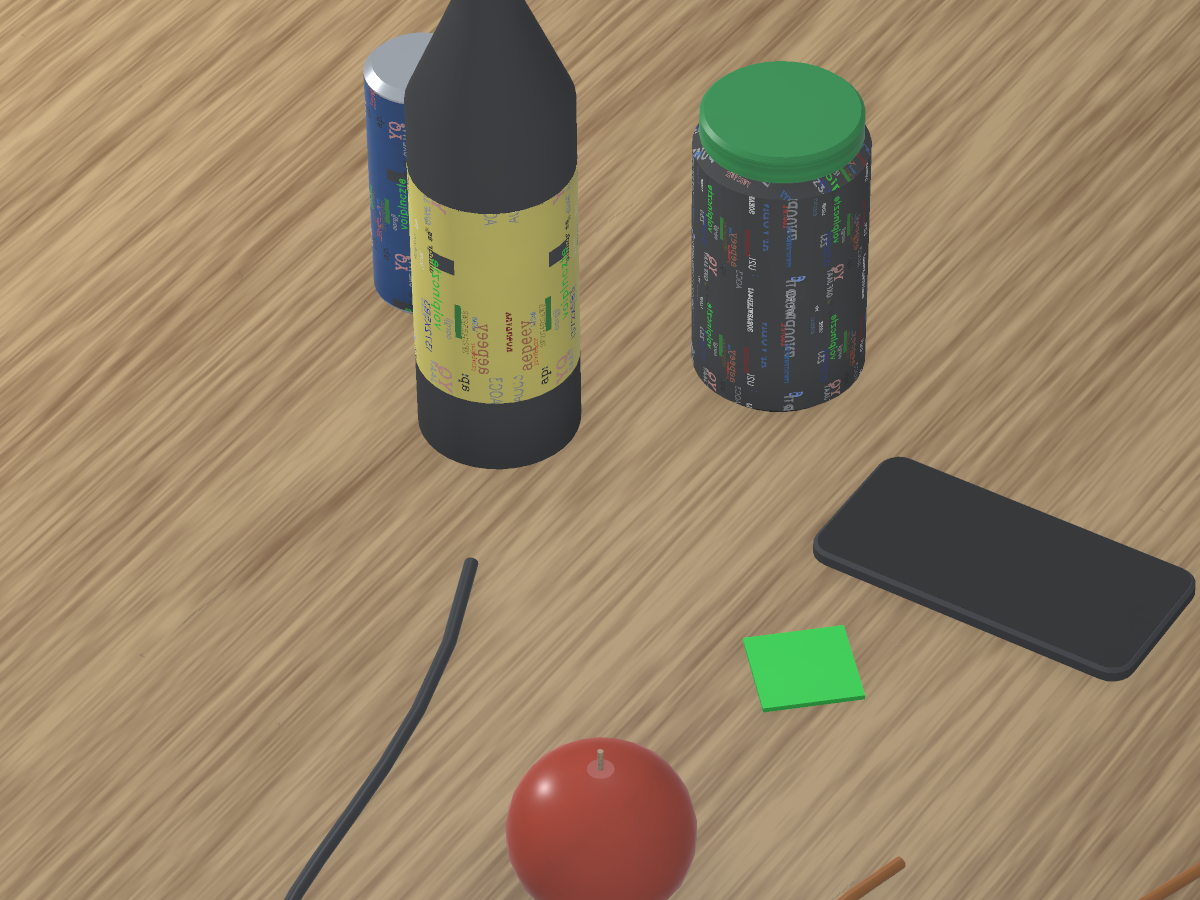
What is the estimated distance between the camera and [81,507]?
236.0 cm

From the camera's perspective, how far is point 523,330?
232.4 centimetres

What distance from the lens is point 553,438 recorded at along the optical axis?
7.798 ft

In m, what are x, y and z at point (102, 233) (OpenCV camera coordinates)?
(-0.241, -0.105, 2.509)

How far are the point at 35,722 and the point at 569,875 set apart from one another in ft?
0.909

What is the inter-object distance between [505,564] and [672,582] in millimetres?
76

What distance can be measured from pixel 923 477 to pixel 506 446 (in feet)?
0.626

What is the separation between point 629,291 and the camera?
2.472m

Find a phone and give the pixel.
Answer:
(1005, 568)

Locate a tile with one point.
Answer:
(803, 668)

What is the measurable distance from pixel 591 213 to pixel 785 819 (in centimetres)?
42.2

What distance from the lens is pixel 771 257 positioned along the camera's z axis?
2.336 meters

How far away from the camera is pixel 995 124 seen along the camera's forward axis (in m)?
2.567

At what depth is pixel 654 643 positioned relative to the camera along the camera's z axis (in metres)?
2.288

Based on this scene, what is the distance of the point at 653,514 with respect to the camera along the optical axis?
2352mm

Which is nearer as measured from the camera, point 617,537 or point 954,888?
point 954,888

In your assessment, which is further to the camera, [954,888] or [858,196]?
[858,196]

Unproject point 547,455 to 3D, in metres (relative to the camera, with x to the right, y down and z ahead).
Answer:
(-0.024, 0.003, 2.381)
